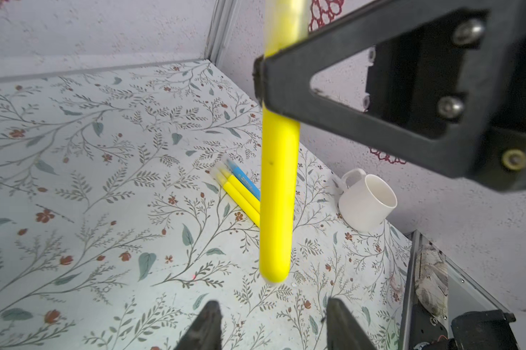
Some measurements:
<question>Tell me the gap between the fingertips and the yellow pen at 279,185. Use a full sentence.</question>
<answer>The straight-line distance between the gripper tips and the yellow pen at 279,185 is 2.0 in.</answer>
